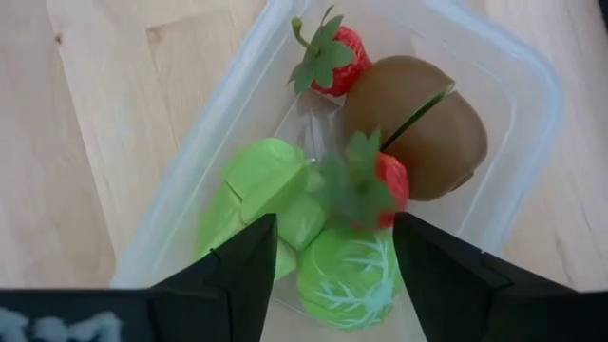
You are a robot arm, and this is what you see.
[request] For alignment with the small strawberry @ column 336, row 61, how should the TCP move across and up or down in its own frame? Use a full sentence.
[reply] The alignment correction needed for the small strawberry @ column 336, row 61 in gripper coordinates is 0.3 centimetres right and 5.4 centimetres up.
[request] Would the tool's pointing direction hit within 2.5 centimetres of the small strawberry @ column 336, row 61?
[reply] no
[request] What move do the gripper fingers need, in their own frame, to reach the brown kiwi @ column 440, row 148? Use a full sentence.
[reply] Expressed in the hand's own frame, the displacement to the brown kiwi @ column 440, row 148 is 4.3 centimetres right, 2.2 centimetres up and 2.3 centimetres forward.
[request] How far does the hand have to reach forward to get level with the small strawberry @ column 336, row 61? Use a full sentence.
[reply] Projected onto the approach axis, the distance from the fingertips to the small strawberry @ column 336, row 61 comes to 4.7 centimetres.
